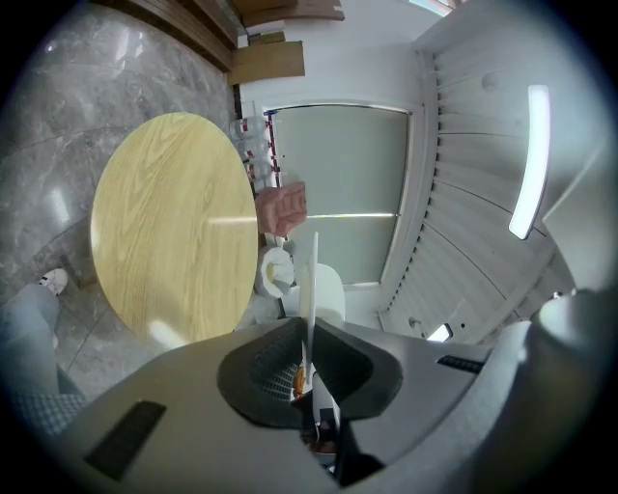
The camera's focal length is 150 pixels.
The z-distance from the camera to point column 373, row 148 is 181.8cm.
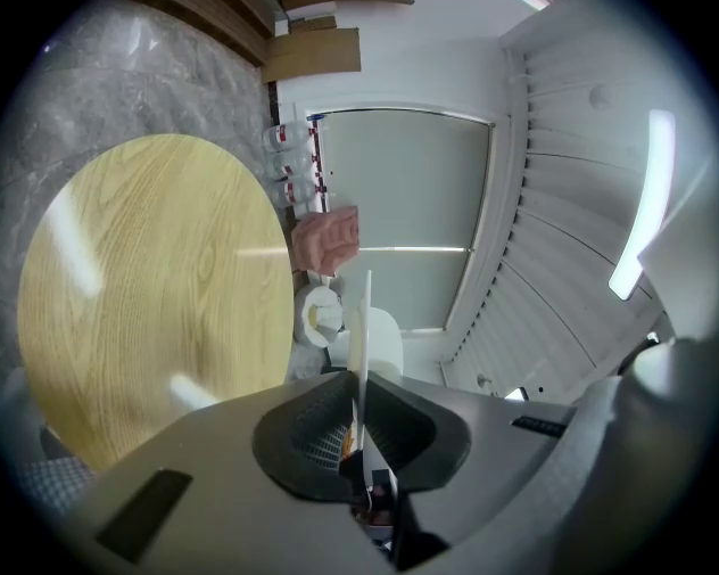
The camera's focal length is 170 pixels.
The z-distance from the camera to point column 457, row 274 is 253.4cm.
